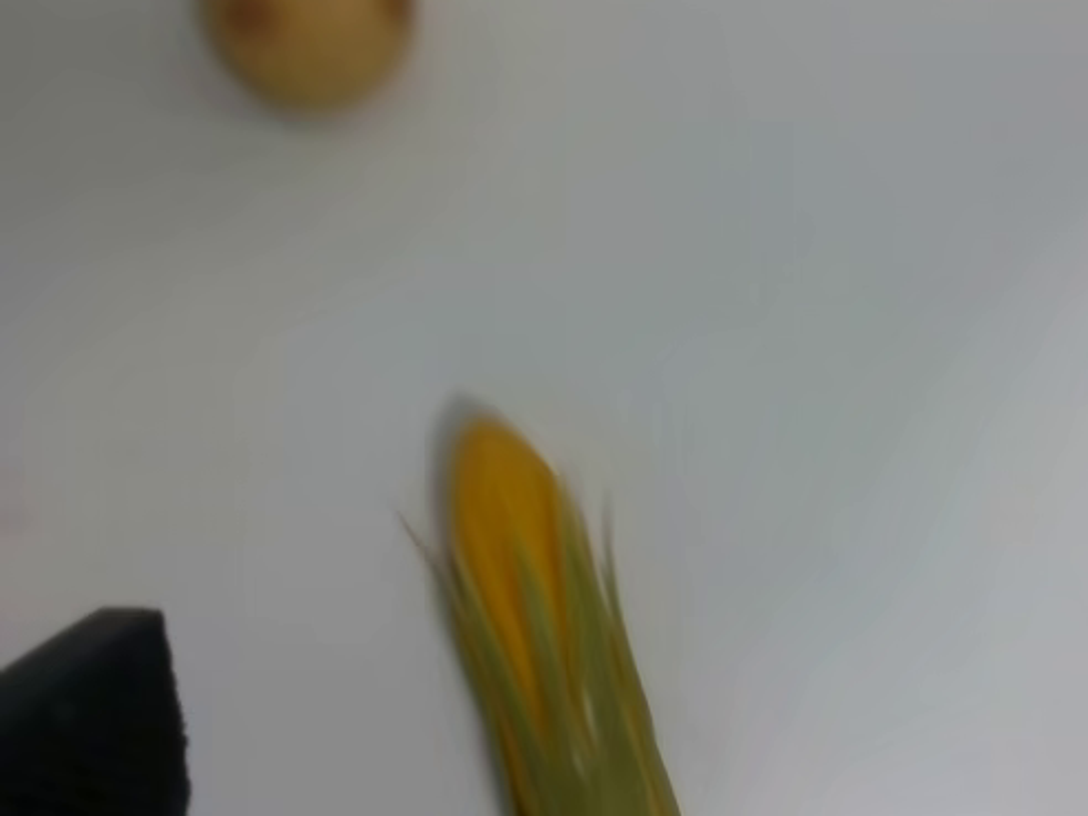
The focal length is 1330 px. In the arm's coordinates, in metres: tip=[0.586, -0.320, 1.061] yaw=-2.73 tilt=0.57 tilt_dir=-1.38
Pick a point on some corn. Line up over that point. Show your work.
Corn: pixel (553, 677)
Spot straight below the gripper: (591, 632)
Offset right in the picture: about -0.011 m
Offset up in the picture: about -0.013 m
Picture right, in the arm's axes = (cos(yaw), sin(yaw)) = (cos(-2.73), sin(-2.73)) = (-0.916, -0.400)
Picture up, in the arm's axes = (-sin(yaw), cos(yaw)) = (0.400, -0.916)
Move = offset right * picture right + offset up * picture up = -0.011 * (-0.916, -0.400) + (-0.013) * (0.400, -0.916) = (0.005, 0.016) m
New position = tip + move = (0.586, -0.320) + (0.005, 0.016) = (0.591, -0.304) m
Distance to move = sqrt(0.005^2 + 0.016^2) = 0.017 m
Lined up to begin with (within 0.02 m)? 0.017 < 0.02, so yes
